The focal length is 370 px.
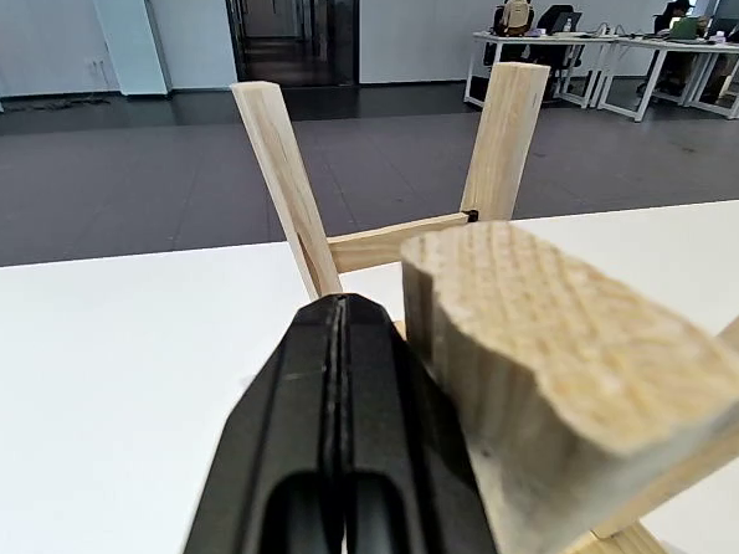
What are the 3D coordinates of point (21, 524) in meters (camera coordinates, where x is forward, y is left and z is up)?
(0.235, 0.231, -0.165)

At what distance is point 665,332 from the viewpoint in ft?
0.202

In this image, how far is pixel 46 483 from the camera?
10.18 inches

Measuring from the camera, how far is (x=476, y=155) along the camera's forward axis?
25.2 centimetres

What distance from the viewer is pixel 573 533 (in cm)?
7.0

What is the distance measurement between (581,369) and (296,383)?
0.044m

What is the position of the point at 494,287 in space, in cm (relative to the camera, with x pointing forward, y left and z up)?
(6.7, -2.2, -0.2)

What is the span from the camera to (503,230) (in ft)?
0.279

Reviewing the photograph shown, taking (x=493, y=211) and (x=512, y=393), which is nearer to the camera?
(x=512, y=393)

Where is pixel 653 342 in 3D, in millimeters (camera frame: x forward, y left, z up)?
(60, -45, -10)

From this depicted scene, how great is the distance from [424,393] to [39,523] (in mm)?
321

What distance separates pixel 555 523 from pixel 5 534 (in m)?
0.340

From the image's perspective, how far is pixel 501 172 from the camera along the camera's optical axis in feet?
0.783

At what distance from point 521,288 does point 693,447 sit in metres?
0.033

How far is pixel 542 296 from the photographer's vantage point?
0.066 metres

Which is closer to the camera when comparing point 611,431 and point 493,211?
point 611,431

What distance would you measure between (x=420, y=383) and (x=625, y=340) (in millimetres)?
33

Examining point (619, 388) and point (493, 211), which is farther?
point (493, 211)

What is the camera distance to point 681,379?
0.054 m

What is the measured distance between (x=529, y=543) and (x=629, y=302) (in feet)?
0.167

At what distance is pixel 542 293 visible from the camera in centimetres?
6.7
